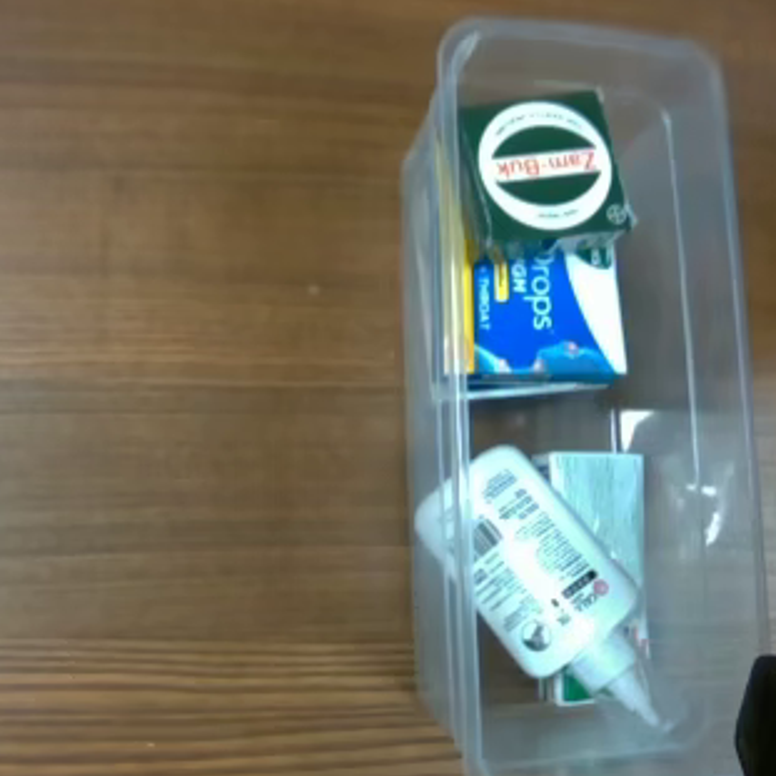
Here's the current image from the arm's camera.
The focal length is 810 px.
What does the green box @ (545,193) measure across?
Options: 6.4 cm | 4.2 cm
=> 6.4 cm
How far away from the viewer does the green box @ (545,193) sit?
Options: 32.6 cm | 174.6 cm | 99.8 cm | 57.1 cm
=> 32.6 cm
